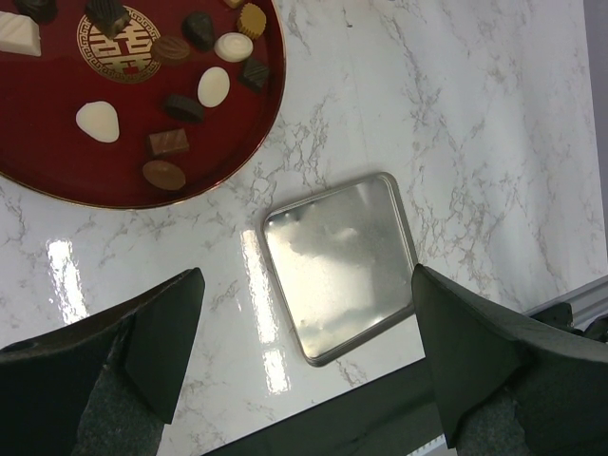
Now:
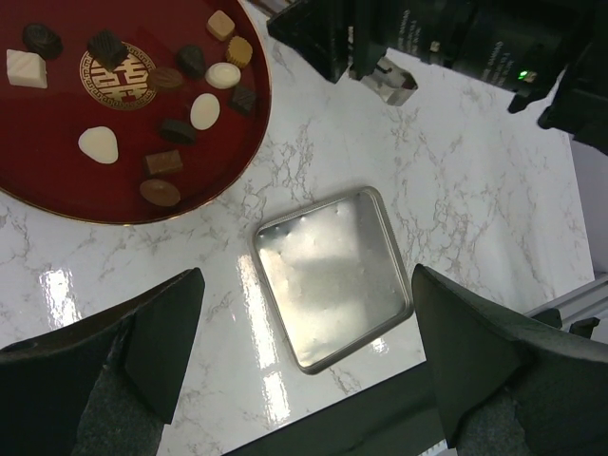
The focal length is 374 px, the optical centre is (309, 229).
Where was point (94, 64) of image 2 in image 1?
[93, 30]
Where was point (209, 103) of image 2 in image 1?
[218, 77]
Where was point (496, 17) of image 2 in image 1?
moved
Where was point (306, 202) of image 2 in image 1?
[318, 188]
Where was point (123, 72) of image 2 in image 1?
[125, 40]
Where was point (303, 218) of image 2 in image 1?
[314, 205]
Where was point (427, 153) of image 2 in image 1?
[447, 138]
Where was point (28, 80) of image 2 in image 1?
[20, 46]
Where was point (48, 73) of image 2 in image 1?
[42, 39]
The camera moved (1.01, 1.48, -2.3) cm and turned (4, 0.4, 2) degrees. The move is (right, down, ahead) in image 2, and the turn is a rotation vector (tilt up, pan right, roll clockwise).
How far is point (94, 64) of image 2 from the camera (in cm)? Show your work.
In image 1: (93, 30)
Lens distortion: small
Without the rotation = (93, 30) rotated by (-4, -0.4, -2) degrees = (91, 69)
Parallax in y = 69 - 64 = 5 px, too small to triangulate
Depth by eye ≈ 35.7 cm
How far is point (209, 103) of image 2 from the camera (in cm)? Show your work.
In image 1: (218, 77)
Lens distortion: small
Without the rotation = (218, 77) rotated by (-4, -0.4, -2) degrees = (213, 110)
Parallax in y = 110 - 103 = 7 px, too small to triangulate
Depth by eye ≈ 38.6 cm
